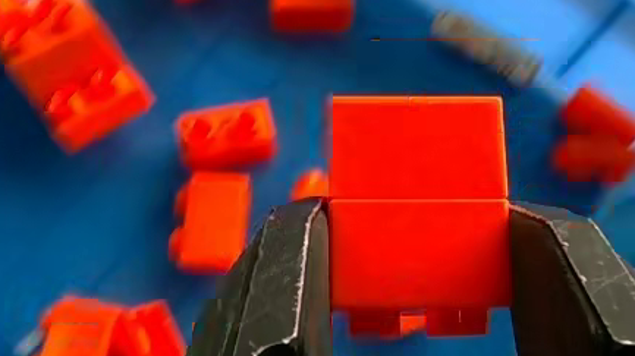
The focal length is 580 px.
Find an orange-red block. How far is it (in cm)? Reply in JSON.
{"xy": [208, 242], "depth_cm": 16.9}
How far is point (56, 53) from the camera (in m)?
0.17
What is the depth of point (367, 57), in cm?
22.3
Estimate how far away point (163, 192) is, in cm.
19.2
